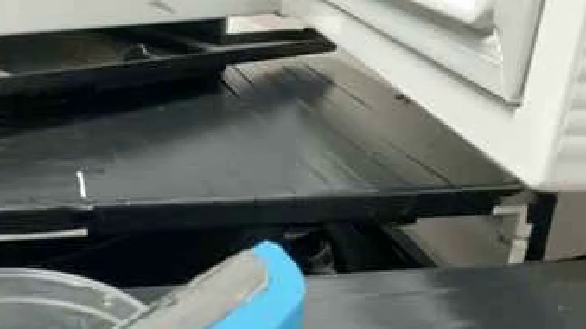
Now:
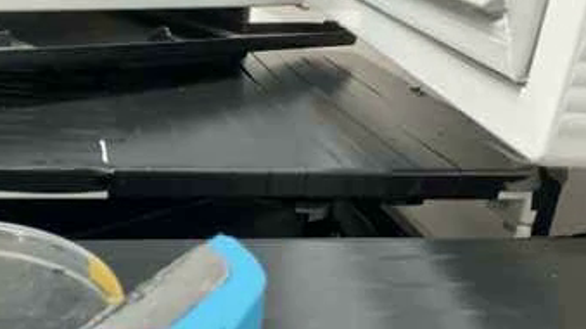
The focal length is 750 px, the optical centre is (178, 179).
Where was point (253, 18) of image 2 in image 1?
[230, 28]
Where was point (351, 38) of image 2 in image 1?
[332, 46]
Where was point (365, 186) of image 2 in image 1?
[356, 207]
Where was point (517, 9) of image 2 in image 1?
[508, 26]
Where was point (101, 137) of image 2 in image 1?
[78, 169]
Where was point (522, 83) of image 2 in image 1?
[517, 104]
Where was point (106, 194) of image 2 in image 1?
[86, 232]
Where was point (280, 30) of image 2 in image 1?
[259, 39]
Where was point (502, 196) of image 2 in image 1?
[496, 211]
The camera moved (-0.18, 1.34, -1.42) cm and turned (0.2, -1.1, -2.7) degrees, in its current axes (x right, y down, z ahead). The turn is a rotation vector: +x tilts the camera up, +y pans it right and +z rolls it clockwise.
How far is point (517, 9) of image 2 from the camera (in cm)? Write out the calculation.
Same point in image 1: (508, 26)
Lens distortion: small
Corrected for the turn = (508, 26) rotated by (-0.2, 1.1, 2.7) degrees = (532, 44)
Shift in y = 44 − 9 = 35 px
Pixels from centre = 44 − 179 = -135 px
Depth = (focal length × move down − pixels from centre × move ahead) ÷ shift = (750 × 1.34 − (-135) × (-1.42)) ÷ 35 = (1005 − 191.7) ÷ 35 = 813.3 ÷ 35 = 23.2 cm
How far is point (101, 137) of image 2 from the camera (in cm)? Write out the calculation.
Same point in image 1: (78, 169)
Lens distortion: small
Corrected for the turn = (78, 169) rotated by (-0.2, 1.1, 2.7) degrees = (93, 167)
Shift in y = 167 − 137 = 30 px
Pixels from centre = 167 − 179 = -12 px
Depth = (focal length × move down − pixels from centre × move ahead) ÷ shift = (750 × 1.34 − (-12) × (-1.42)) ÷ 30 = (1005 − 17.04) ÷ 30 = 987.96 ÷ 30 = 32.9 cm
